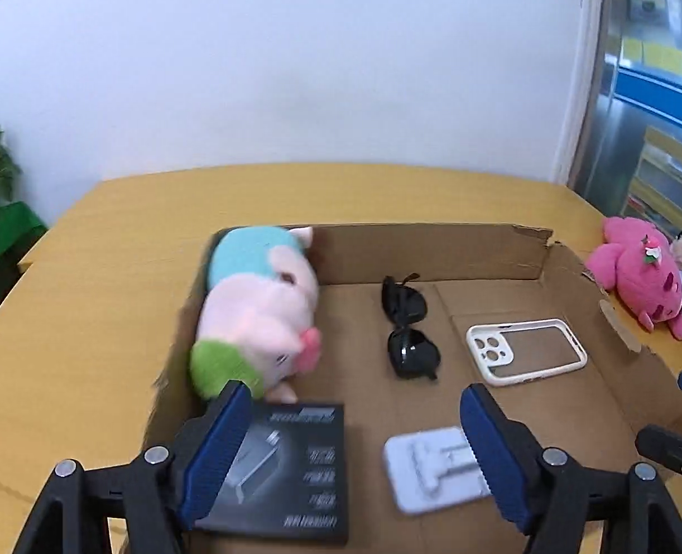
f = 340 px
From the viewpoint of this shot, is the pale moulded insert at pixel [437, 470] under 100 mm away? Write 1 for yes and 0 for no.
0

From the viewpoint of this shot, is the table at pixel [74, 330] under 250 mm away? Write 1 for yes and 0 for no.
0

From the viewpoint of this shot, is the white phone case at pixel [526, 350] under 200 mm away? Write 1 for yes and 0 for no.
0

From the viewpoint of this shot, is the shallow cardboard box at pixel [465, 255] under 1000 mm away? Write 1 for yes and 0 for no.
1

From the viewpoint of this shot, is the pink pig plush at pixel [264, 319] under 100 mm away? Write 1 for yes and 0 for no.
0

